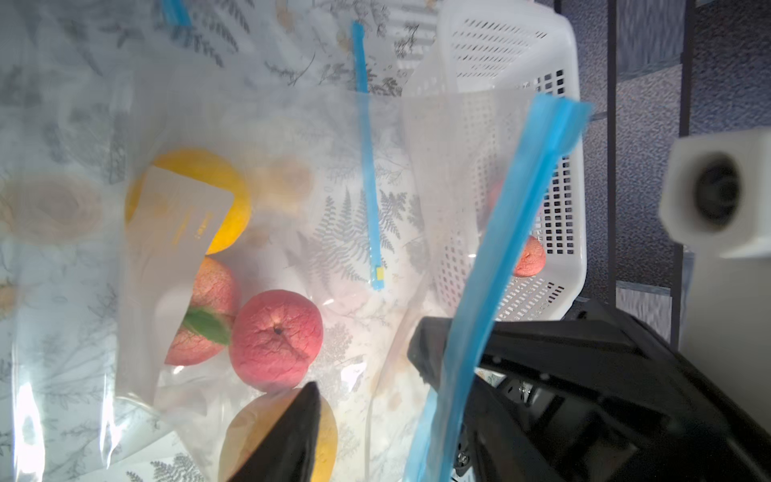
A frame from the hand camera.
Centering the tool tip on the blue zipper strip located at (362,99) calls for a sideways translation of 2.8 cm left.
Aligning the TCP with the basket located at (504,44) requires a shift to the right.
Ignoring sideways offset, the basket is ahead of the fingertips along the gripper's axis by 31.1 cm.
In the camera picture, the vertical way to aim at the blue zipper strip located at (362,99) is up.
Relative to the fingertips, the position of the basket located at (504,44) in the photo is higher.
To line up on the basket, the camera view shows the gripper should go up.
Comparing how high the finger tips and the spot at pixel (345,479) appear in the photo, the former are higher.
